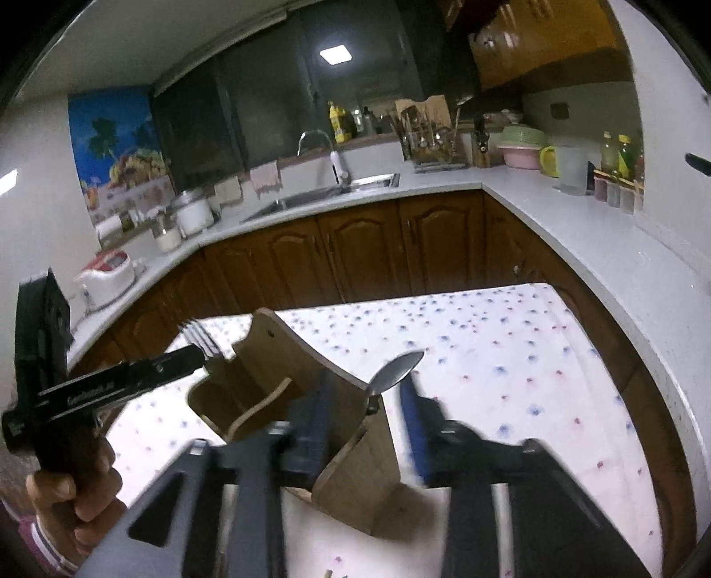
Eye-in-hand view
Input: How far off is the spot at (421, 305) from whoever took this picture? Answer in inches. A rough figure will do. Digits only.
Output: 17
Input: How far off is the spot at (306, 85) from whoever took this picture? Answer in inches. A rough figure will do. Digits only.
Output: 53
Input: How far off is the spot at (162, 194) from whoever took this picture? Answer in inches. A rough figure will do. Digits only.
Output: 65
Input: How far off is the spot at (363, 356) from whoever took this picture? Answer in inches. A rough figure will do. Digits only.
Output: 15
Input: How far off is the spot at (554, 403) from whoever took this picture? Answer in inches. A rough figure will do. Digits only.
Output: 9
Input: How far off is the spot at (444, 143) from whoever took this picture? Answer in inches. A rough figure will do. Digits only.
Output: 46
